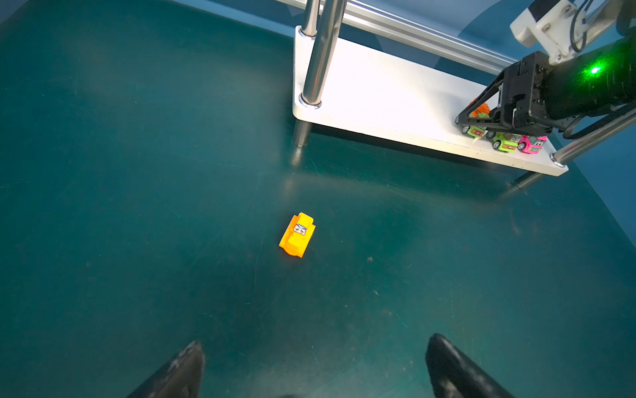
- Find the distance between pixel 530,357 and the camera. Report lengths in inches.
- around 11.0 inches
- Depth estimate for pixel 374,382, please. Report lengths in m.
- around 0.219 metres
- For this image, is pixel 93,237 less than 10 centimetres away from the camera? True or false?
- false
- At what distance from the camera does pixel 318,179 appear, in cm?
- around 31.1 centimetres
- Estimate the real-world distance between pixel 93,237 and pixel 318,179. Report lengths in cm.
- around 24.6 centimetres
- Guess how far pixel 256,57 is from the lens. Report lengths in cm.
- around 39.7 centimetres
